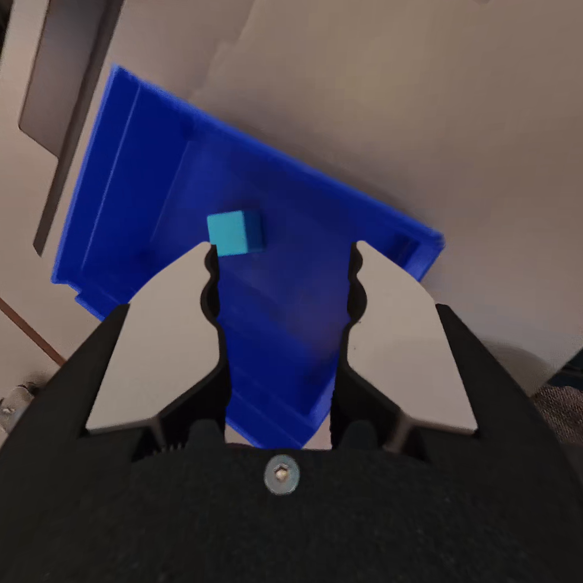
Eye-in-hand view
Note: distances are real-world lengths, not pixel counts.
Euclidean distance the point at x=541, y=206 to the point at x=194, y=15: 38.4cm
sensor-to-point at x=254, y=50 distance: 28.1cm
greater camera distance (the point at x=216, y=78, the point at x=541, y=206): The point at x=216, y=78
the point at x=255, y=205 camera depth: 31.5cm
